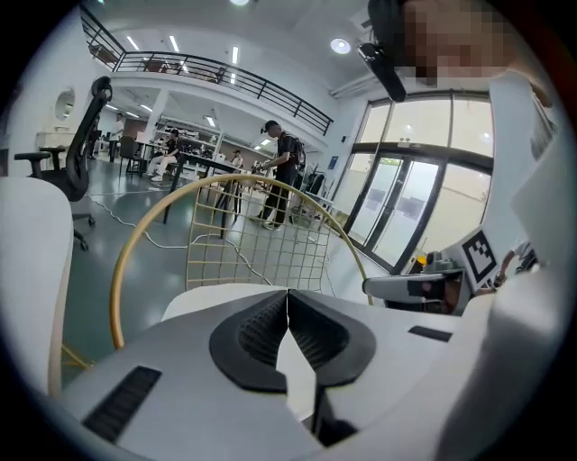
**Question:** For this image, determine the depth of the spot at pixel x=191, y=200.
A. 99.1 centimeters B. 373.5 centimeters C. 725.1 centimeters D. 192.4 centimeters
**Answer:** D

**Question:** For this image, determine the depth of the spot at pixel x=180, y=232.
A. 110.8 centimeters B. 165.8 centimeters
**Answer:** A

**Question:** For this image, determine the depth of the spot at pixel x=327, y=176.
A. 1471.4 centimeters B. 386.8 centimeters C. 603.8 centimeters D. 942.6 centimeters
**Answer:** B

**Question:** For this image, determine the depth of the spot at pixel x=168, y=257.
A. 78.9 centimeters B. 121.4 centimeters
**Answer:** A

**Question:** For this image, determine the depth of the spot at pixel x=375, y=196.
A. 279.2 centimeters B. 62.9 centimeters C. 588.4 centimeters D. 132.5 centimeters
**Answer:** A

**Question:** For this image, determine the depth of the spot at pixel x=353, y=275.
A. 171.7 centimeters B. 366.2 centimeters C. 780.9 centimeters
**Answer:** A

